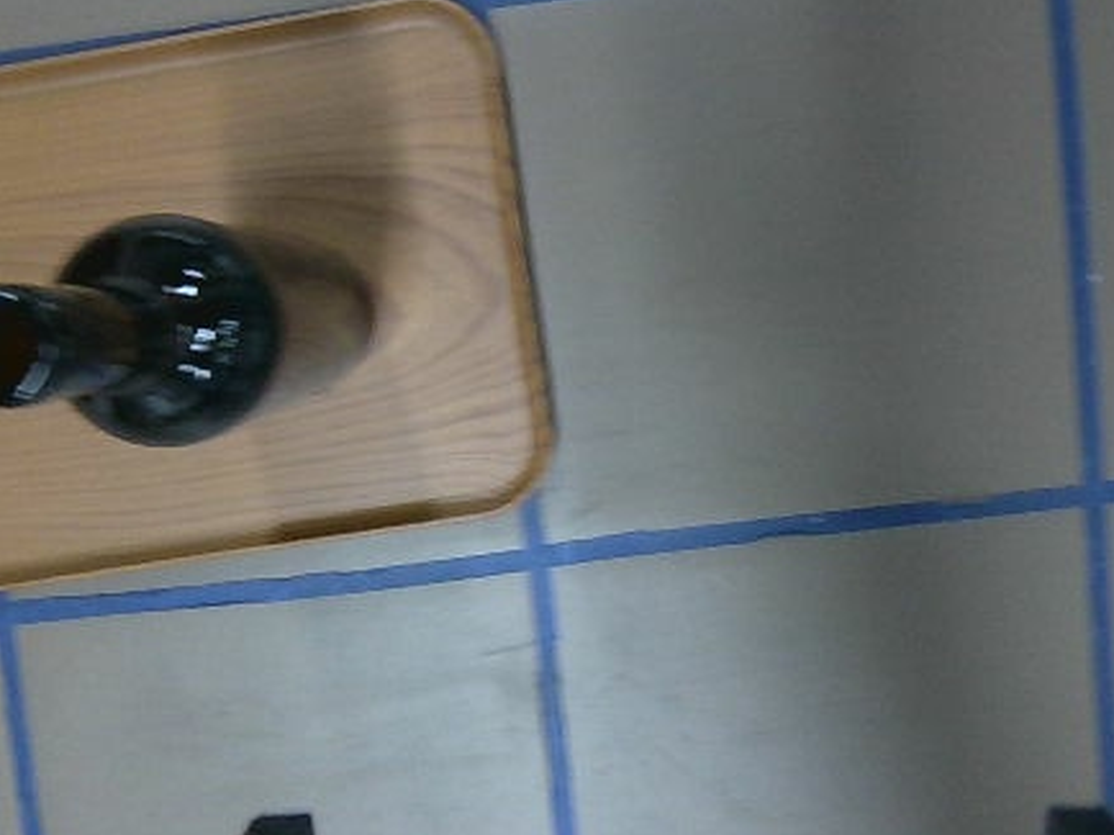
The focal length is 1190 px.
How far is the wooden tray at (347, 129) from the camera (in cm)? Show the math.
True size ≈ 21.9 cm
Opposite edges: (135, 48), (216, 548)
Apparent size = sqrt((216 - 135)^2 + (548 - 48)^2) = 507 px
Distance = focal length * true size / apparent size = 1190 * 21.9 / 507 = 51.4 cm
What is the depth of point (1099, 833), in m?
0.136
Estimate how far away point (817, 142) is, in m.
0.504
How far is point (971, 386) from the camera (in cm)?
51.0
